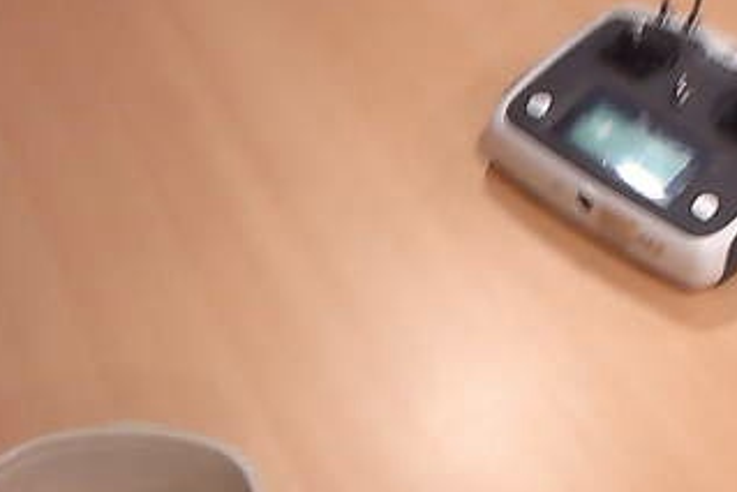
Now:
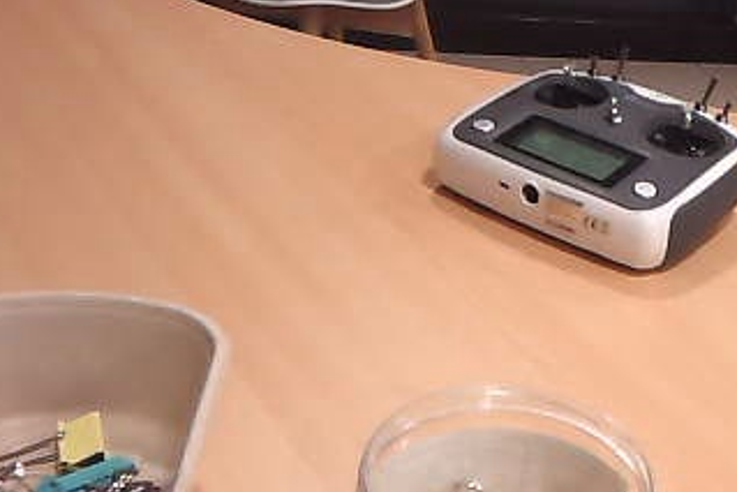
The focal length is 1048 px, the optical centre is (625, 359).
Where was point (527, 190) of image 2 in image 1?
[580, 199]
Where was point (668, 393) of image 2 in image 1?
[708, 470]
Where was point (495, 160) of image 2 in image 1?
[549, 158]
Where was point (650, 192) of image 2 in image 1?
[709, 212]
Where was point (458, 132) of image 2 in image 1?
[513, 113]
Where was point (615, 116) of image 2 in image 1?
[682, 93]
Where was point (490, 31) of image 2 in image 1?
out of view
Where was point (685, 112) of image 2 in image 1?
out of view
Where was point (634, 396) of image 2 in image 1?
[672, 475]
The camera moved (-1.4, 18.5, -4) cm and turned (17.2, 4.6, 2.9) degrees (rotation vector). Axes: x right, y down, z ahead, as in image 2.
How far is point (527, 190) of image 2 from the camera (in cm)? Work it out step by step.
Match in image 1: (580, 199)
Lens distortion: small
With the camera's turn undone = (580, 199) rotated by (-17.2, -4.6, -2.9) degrees = (495, 521)
Parallax in y = 521 − 190 = 331 px
Pixels from centre = 521 − 359 = 162 px
Depth = (focal length × move down − pixels from centre × move ahead) ÷ parallax = (1048 × 18.5 − 162 × (-4)) ÷ 331 = (19388 − (-648)) ÷ 331 = 20036 ÷ 331 = 60.5 cm
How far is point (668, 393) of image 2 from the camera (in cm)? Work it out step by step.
Match in image 1: (708, 470)
Lens distortion: small
With the camera's turn undone = (708, 470) rotated by (-17.2, -4.6, -2.9) degrees = (641, 805)
Parallax in y = 805 − 393 = 412 px
Pixels from centre = 805 − 359 = 446 px
Depth = (focal length × move down − pixels from centre × move ahead) ÷ parallax = (1048 × 18.5 − 446 × (-4)) ÷ 412 = (19388 − (-1784)) ÷ 412 = 21172 ÷ 412 = 51.4 cm
